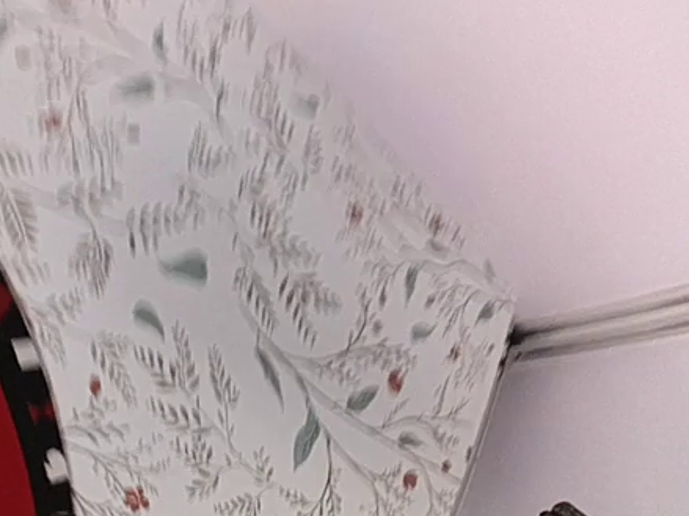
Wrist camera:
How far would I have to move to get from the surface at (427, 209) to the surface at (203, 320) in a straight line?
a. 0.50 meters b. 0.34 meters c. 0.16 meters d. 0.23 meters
d
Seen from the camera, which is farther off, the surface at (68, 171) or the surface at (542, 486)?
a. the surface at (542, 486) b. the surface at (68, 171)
a
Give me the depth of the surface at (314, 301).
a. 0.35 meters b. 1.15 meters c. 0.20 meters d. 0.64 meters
a
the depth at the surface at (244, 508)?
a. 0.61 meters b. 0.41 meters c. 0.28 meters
c
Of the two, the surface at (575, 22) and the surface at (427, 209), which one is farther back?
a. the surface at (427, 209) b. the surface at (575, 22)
a
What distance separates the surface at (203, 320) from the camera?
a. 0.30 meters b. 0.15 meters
a
